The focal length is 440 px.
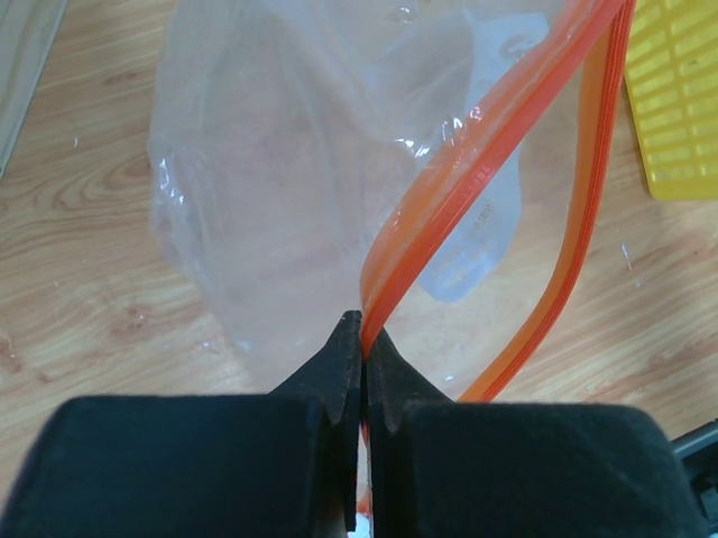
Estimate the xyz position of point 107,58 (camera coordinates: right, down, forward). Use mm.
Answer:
(-188, -156, 314)

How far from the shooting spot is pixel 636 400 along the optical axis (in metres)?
0.38

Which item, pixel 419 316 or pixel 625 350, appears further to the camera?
pixel 625 350

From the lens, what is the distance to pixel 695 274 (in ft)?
1.28

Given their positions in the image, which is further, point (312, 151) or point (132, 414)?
point (312, 151)

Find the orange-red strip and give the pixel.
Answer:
(482, 122)

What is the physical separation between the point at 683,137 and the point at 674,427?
0.835 feet

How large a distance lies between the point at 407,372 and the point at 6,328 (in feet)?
1.12

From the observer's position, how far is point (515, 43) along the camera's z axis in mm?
326

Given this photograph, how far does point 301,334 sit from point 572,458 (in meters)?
0.32

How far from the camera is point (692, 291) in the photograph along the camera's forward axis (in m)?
0.39

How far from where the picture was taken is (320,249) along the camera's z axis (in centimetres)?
34.0

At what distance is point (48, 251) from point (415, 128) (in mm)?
282

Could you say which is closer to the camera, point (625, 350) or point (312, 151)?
point (312, 151)

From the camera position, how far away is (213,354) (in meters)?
0.33

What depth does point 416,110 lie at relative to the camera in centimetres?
32.7

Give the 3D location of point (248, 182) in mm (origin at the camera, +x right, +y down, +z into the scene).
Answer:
(-88, -69, 330)

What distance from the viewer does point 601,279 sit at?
37.6 centimetres
